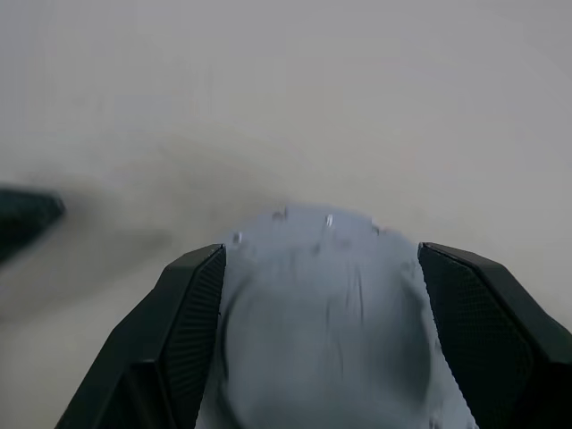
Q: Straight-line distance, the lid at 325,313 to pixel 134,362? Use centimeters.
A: 4.5cm
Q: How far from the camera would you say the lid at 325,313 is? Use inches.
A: 3.3in
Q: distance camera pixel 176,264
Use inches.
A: 3.2in
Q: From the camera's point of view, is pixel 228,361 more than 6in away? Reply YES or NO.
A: NO
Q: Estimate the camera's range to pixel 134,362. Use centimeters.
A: 5.6cm
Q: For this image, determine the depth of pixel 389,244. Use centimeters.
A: 9.7cm
